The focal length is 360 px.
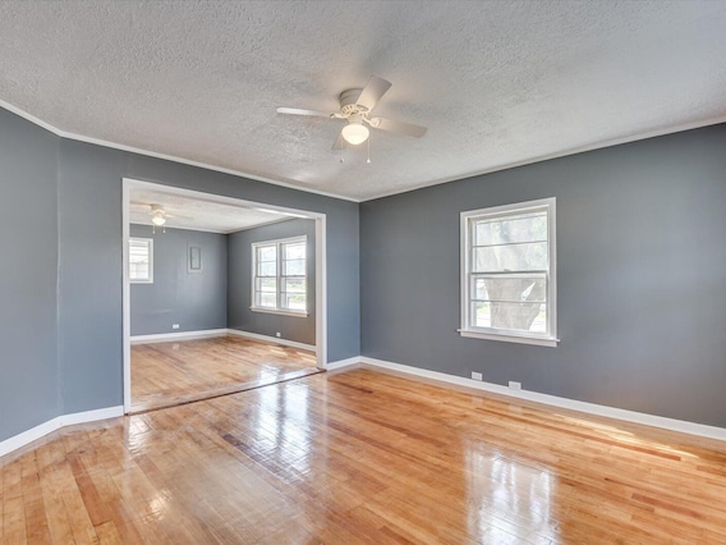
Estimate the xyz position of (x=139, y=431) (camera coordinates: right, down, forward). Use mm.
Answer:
(-1989, 1419, 3224)

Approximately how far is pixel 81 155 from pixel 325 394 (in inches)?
138

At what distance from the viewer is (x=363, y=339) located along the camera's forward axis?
19.4 feet

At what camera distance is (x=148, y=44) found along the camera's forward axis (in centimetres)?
203

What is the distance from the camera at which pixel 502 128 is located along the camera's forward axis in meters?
3.17

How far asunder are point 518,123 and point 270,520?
11.1ft

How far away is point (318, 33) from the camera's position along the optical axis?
1.95 m

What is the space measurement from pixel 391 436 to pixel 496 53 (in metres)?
2.93

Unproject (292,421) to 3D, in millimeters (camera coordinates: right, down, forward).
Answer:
(-683, 1434, 3486)

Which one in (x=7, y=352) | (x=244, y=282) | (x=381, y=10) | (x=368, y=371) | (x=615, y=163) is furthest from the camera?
(x=244, y=282)

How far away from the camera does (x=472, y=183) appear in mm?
4587

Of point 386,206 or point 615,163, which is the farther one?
point 386,206

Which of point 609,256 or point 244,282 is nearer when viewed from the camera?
point 609,256

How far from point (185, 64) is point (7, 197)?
6.24ft

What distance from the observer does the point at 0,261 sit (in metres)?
2.74

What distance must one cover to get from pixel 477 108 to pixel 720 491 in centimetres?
302

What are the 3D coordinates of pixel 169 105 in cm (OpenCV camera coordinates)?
(-147, -127, 275)

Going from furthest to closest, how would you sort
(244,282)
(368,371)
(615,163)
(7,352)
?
(244,282)
(368,371)
(615,163)
(7,352)

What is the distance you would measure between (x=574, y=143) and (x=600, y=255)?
1.12m

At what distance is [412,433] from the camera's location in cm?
321

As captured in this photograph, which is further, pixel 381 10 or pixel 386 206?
pixel 386 206

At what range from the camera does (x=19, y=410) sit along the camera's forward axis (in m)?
2.87

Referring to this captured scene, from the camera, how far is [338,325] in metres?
5.63
